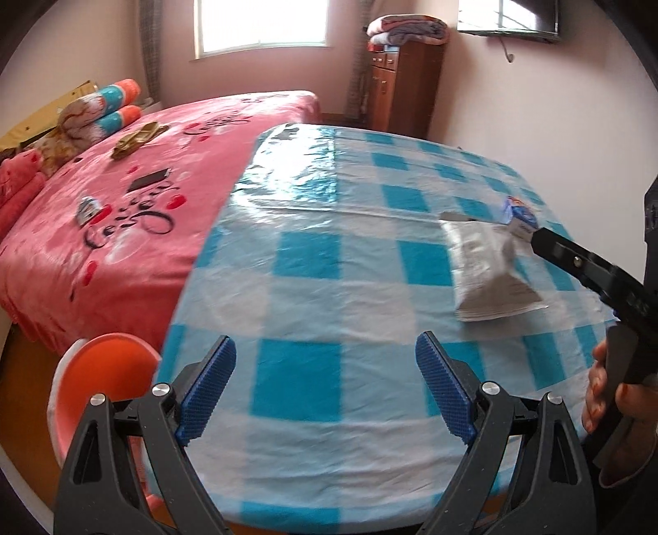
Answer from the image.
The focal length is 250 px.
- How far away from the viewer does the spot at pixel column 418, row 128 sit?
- About 58.6 inches.
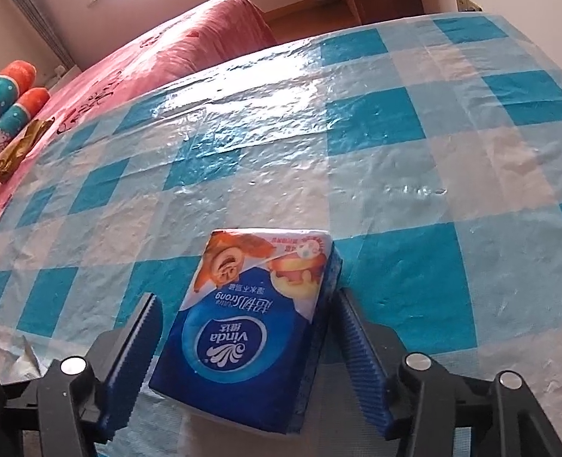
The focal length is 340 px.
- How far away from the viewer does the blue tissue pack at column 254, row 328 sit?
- About 4.1 inches.
